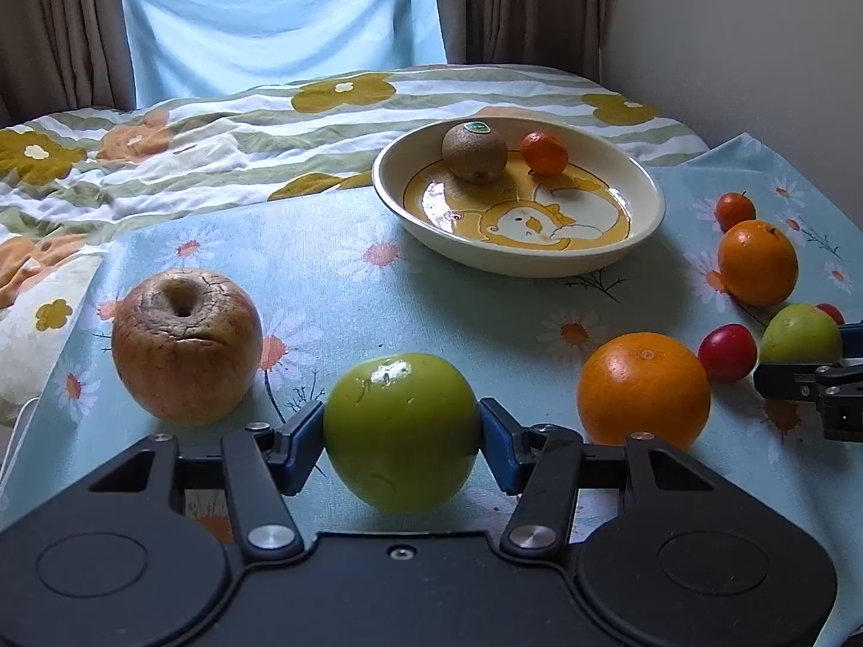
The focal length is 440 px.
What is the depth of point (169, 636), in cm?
3.7
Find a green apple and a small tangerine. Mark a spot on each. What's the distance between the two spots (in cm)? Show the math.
Green apple: pixel (402, 433), depth ≈ 11.9 cm
Small tangerine: pixel (544, 154), depth ≈ 30.7 cm
Gap across the image ≈ 18.6 cm
Depth gap = 30.7 − 11.9 = 18.8 cm
Distance = √(gap across the image² + depth gap²) = √(18.6² + 18.8²) = 26.4 cm
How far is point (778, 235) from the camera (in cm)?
19.9
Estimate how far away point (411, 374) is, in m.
0.13
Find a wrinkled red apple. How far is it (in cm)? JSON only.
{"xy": [187, 346], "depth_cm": 15.8}
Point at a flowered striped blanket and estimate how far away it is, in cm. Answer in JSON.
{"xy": [172, 159], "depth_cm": 85.6}
